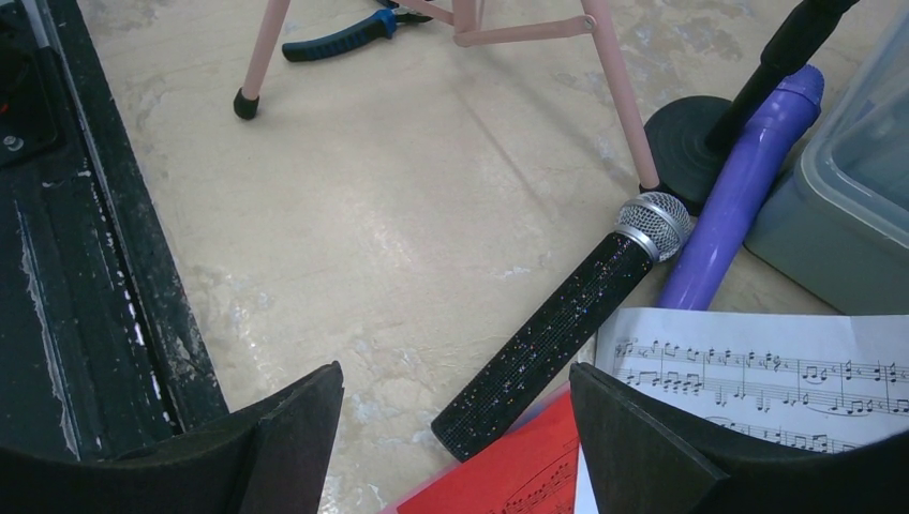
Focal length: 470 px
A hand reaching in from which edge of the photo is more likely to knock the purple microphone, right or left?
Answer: right
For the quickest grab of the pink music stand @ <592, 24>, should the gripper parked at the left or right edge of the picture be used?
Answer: right
